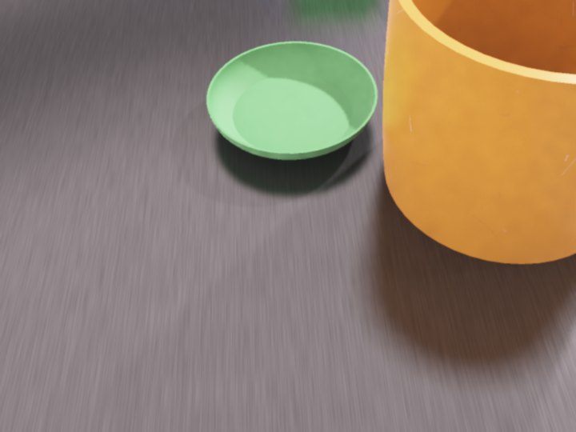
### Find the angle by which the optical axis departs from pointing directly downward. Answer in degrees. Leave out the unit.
39

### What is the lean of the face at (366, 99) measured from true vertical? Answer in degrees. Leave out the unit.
43

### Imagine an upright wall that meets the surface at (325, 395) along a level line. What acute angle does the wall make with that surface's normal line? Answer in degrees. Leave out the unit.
0

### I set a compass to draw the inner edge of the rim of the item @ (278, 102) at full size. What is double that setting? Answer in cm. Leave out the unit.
7.6

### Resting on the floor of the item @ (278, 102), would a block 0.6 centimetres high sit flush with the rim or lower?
Yes

